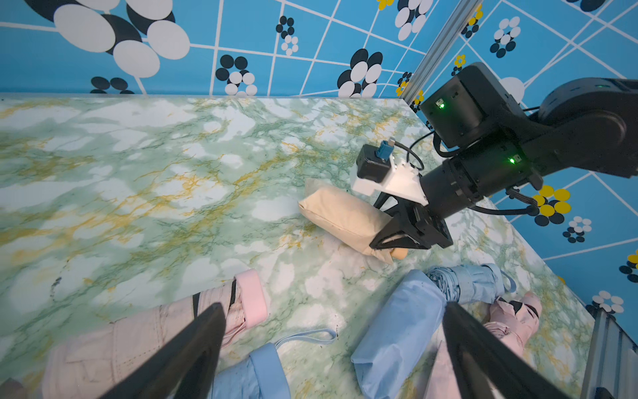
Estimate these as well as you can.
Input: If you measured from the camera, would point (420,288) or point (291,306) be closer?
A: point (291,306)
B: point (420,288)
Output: A: point (291,306)
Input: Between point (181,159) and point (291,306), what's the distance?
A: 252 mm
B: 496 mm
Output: A: 252 mm
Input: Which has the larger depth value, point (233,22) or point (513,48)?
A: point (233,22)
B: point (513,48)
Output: B: point (513,48)
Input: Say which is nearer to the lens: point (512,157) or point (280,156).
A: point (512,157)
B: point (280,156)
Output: A: point (512,157)
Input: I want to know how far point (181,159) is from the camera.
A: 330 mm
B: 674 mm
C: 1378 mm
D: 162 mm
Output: A: 330 mm
